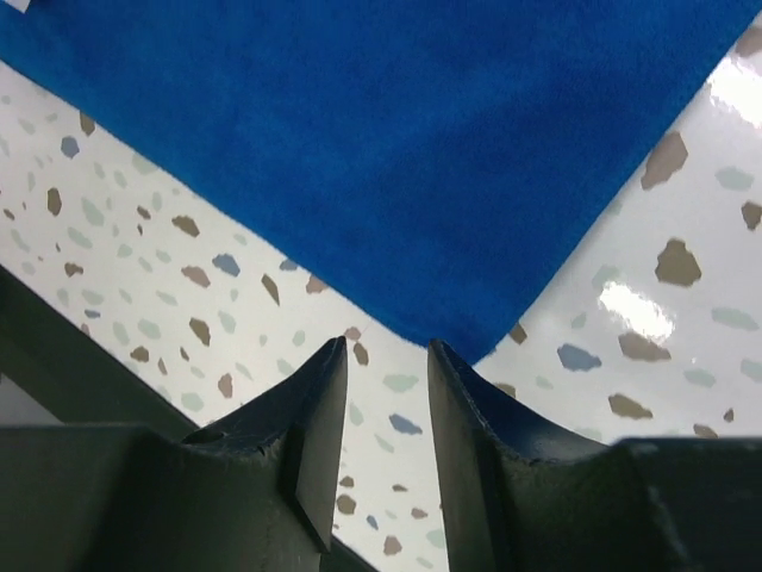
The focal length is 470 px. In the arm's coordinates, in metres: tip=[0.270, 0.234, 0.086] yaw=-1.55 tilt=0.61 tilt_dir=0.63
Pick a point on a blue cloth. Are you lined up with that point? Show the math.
Blue cloth: at (426, 149)
Going straight down, the gripper lands at: (446, 276)
Error right in the picture: about -0.011 m
Error up in the picture: about 0.054 m
Picture right, in the arm's axes = (cos(yaw), sin(yaw)) = (cos(-1.55), sin(-1.55)) = (0.021, -1.000)
Picture up, in the arm's axes = (-sin(yaw), cos(yaw)) = (1.000, 0.021)
Move = error right * picture right + error up * picture up = -0.011 * (0.021, -1.000) + 0.054 * (1.000, 0.021) = (0.054, 0.012) m
Target = tip + move = (0.270, 0.234) + (0.054, 0.012) = (0.324, 0.246) m
Distance to move = sqrt(0.054^2 + 0.012^2) = 0.055 m
Lined up (within 0.02 m)? 0.055 >= 0.02, so no
